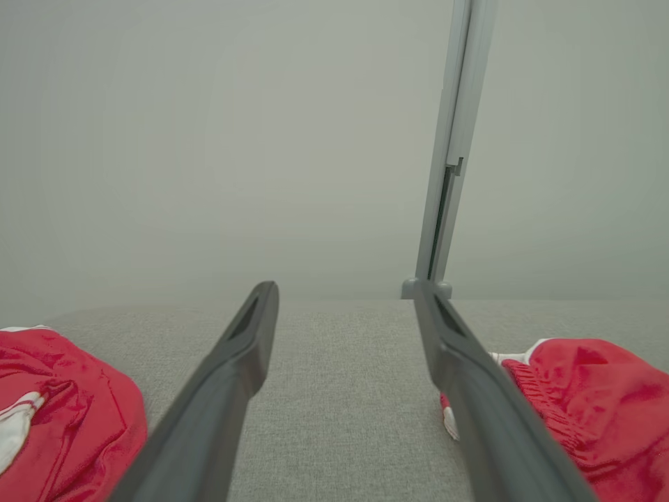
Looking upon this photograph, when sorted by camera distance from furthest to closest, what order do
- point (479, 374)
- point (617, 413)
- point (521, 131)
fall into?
point (521, 131), point (617, 413), point (479, 374)

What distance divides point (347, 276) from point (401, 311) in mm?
349

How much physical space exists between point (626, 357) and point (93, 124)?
0.812m

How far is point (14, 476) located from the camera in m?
0.181

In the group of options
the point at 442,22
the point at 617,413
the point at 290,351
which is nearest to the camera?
the point at 617,413

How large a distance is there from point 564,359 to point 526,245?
1.777ft

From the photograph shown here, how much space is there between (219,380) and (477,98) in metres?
0.668

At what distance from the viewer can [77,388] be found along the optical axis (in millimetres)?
241

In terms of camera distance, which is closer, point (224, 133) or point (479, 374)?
point (479, 374)

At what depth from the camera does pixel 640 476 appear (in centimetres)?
16.9

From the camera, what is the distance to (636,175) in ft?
2.128

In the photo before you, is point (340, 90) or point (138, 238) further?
point (138, 238)

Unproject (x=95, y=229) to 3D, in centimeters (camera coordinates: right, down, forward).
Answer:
(-47.3, -4.2, 69.5)

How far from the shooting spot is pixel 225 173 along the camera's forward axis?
0.660m

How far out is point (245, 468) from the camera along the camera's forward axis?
8.35 inches

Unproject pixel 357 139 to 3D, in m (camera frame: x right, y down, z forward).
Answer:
(0.044, -0.205, 0.639)

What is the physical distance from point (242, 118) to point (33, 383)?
0.505 m

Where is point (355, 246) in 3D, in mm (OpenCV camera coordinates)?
(46, -9, 725)

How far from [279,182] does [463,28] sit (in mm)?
413

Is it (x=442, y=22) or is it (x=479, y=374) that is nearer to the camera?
(x=479, y=374)

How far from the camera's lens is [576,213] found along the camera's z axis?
680 mm

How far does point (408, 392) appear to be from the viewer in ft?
0.887

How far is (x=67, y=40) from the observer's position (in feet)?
1.858
